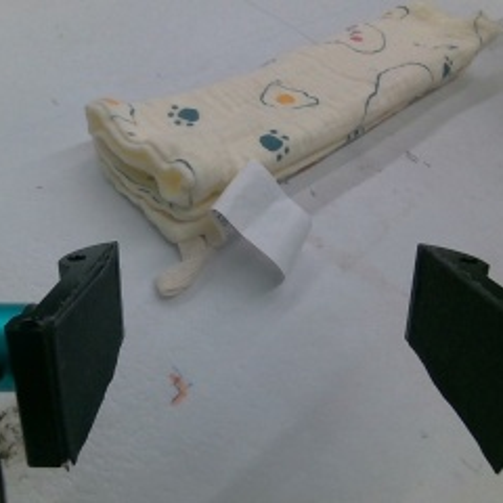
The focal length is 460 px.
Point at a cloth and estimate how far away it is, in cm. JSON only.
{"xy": [281, 103], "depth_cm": 23.2}
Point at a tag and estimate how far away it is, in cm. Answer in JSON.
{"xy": [260, 219], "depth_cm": 17.9}
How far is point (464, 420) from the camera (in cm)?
8.3
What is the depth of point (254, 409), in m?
0.156
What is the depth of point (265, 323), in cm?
17.8
